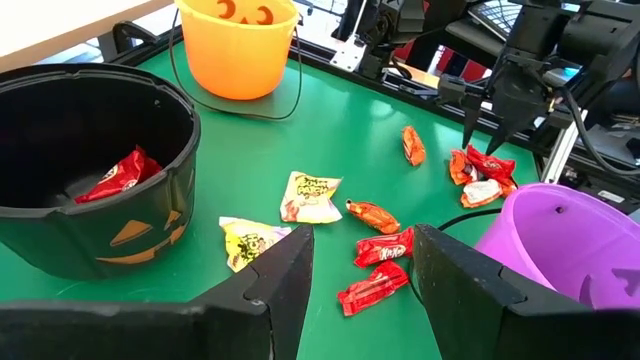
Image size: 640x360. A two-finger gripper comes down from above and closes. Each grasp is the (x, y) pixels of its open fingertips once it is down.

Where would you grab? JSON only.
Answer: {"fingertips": [[391, 146], [431, 153]]}

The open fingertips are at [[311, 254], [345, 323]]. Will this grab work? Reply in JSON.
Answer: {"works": false, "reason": "slips"}

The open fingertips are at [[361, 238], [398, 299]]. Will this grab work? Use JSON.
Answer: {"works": true}

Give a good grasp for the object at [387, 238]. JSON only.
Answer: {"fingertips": [[353, 237], [396, 304]]}

